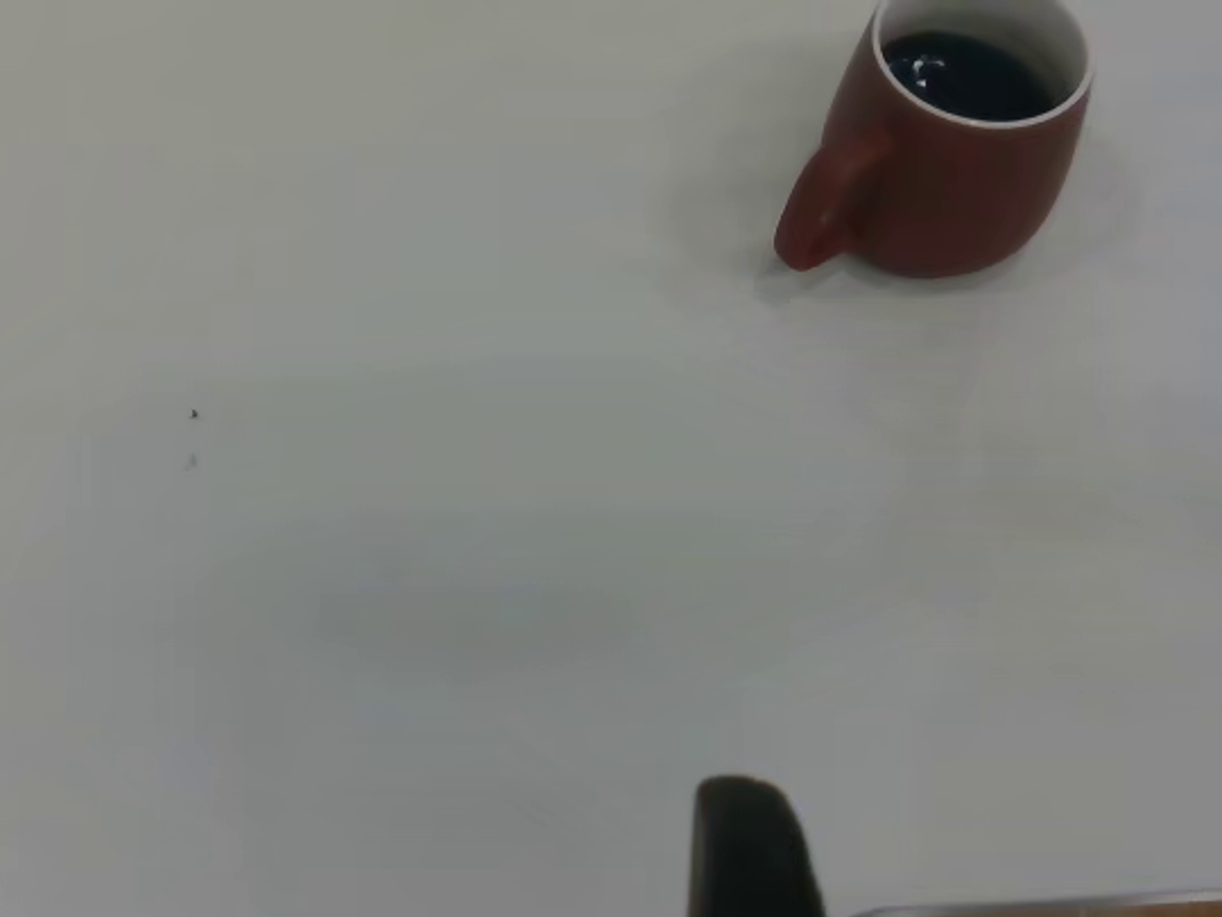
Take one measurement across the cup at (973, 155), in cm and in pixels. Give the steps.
Real span ≈ 9.2 cm
Endpoints: (837, 95), (1058, 193)
Span in the image = sqrt((1058 - 837)^2 + (193 - 95)^2) = 242 px
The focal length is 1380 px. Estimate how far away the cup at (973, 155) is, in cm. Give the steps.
Distance from the camera = focal length * real span / span in the image = 1380 * 9.2 / 242 = 52.5 cm
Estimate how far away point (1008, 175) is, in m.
0.507
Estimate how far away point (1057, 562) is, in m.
0.514
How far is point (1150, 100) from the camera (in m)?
0.599
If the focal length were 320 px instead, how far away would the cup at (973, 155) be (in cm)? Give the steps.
Distance from the camera = focal length * real span / span in the image = 320 * 9.2 / 242 = 12.2 cm
